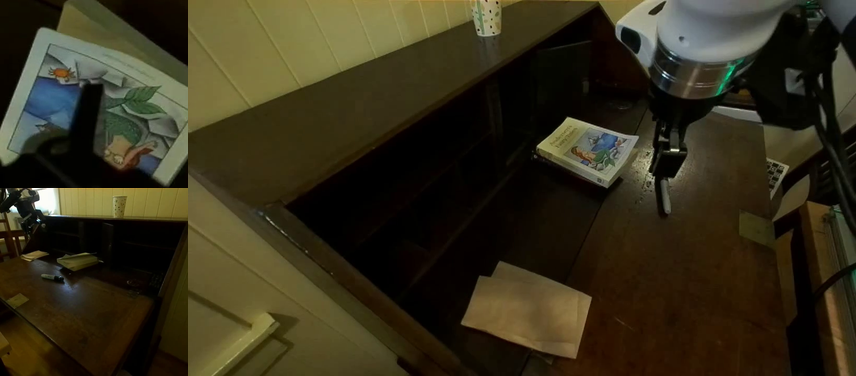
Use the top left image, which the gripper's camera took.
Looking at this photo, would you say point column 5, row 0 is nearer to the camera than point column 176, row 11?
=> no
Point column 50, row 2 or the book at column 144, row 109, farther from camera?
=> point column 50, row 2
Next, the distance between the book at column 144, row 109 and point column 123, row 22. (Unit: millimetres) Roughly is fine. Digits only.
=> 67
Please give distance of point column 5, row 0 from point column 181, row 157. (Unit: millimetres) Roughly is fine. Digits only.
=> 232
